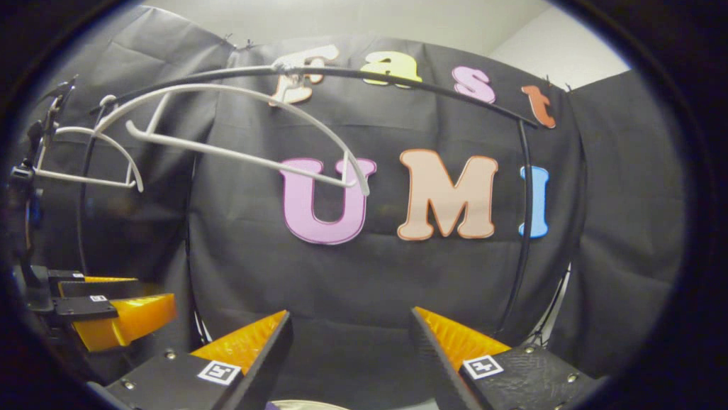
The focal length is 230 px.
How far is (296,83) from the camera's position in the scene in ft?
0.905

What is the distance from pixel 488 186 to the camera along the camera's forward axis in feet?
2.210

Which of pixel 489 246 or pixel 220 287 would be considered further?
pixel 489 246

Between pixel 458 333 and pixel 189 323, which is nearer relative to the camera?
pixel 458 333

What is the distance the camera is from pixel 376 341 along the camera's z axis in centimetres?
60.9

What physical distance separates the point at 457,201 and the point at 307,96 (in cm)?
65.3

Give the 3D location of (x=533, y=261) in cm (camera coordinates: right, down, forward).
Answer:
(65.4, 22.5, 66.0)

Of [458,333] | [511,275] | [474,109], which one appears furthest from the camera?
[474,109]

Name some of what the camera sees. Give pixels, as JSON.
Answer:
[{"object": "hanger", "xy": [93, 157]}]

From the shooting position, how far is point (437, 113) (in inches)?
28.09

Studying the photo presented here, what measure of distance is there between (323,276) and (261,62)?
1.027 m

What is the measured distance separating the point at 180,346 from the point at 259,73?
0.857 meters

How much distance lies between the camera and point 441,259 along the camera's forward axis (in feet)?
2.174

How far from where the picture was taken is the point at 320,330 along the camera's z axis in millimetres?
606

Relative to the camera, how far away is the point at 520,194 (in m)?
0.683

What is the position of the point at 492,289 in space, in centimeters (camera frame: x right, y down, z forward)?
(45.5, 32.2, 64.6)

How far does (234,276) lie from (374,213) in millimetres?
499

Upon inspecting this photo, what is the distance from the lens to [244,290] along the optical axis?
0.597 meters
